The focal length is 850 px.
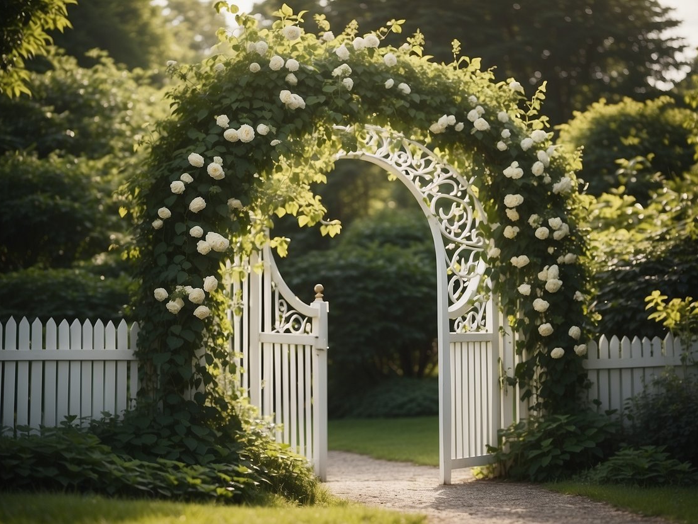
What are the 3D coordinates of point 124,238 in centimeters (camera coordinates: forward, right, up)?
(1252, -331, 35)

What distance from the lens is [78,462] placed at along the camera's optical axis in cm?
525

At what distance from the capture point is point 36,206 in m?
12.1

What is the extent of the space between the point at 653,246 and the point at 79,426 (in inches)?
229

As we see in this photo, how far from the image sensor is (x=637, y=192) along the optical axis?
534 inches

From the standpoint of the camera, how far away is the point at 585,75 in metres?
17.8

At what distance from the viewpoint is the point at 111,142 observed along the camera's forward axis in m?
14.4

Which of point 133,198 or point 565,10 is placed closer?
point 133,198

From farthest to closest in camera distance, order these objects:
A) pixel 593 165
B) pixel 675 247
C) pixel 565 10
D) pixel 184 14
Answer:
pixel 184 14
pixel 565 10
pixel 593 165
pixel 675 247

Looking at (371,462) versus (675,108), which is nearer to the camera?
(371,462)

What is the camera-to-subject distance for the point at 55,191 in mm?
12535

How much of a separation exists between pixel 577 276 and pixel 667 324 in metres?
0.92

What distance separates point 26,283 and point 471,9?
1046cm

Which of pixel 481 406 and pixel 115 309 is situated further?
pixel 115 309

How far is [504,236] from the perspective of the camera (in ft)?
23.6

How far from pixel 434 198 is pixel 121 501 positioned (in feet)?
12.4

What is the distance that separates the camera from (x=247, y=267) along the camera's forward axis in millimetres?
6985

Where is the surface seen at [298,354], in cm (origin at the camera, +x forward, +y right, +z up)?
(699, -41, -76)

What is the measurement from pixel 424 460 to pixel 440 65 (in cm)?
417

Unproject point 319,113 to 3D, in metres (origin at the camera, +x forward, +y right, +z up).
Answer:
(6.62, -0.23, 1.15)

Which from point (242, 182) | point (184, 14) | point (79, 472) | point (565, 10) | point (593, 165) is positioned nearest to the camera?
point (79, 472)

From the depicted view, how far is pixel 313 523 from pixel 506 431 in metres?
3.04

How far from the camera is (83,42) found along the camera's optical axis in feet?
62.6
